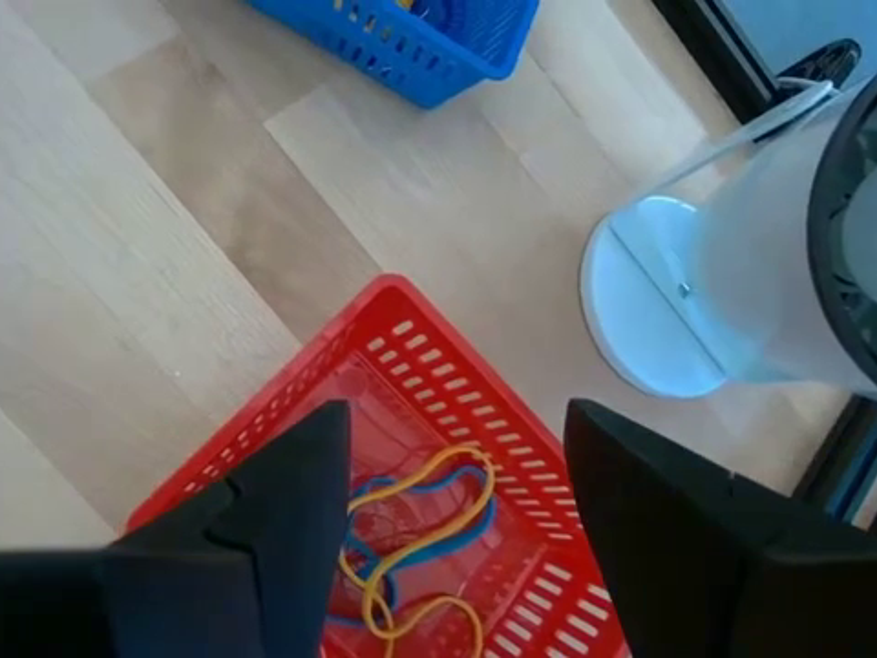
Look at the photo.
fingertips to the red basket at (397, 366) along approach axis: 116 mm
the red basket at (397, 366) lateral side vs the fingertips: left
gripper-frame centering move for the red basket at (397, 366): left: 16 mm, then down: 40 mm
